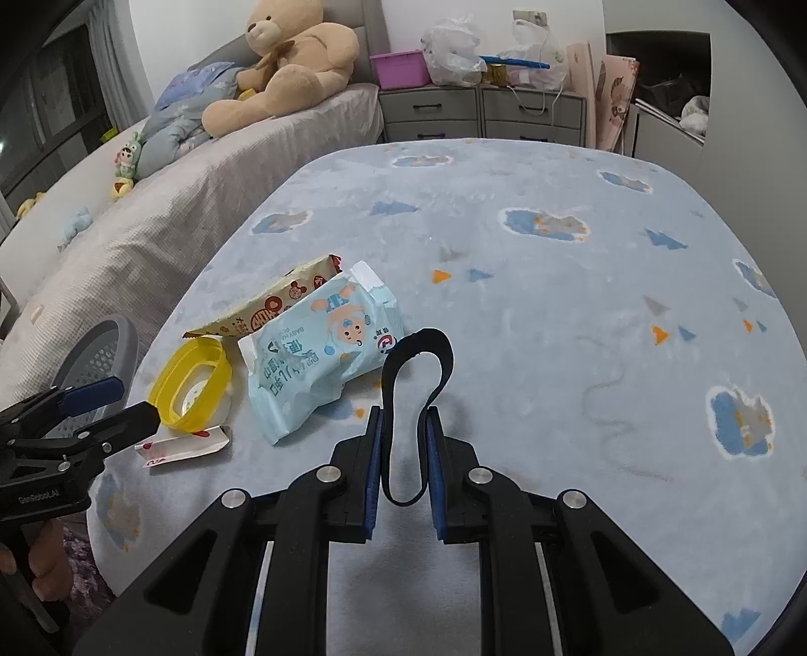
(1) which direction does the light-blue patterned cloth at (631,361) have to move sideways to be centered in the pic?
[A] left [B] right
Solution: [A]
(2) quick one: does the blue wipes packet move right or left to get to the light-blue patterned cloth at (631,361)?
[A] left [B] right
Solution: [B]
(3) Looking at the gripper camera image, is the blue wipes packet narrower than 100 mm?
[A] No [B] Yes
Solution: [B]
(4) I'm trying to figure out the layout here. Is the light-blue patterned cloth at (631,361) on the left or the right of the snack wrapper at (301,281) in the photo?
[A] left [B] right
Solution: [B]
